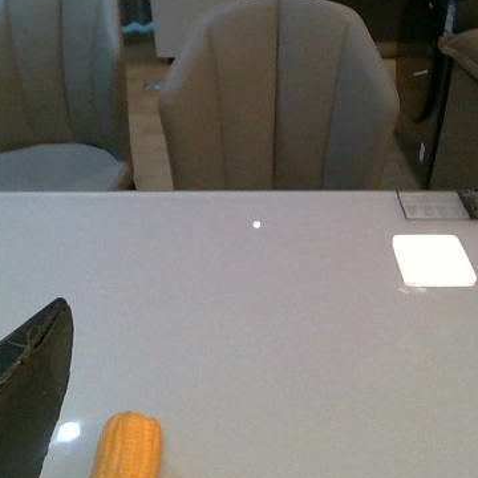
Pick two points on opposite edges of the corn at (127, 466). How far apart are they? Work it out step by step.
Physical span ≈ 5.0 cm
Opposite edges: (94, 460), (159, 473)
Span in the image = √((159 − 94)² + (473 − 460)²) = 66 px
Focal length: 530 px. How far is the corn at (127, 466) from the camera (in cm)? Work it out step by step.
Depth = focal length × physical span ÷ span in the image = 530 × 5.0 ÷ 66 = 40.2 cm
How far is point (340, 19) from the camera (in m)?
0.989
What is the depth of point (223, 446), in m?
0.453
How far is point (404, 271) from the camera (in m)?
0.670
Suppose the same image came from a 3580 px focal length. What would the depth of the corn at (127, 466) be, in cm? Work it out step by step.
Depth = focal length × physical span ÷ span in the image = 3580 × 5.0 ÷ 66 = 271.2 cm
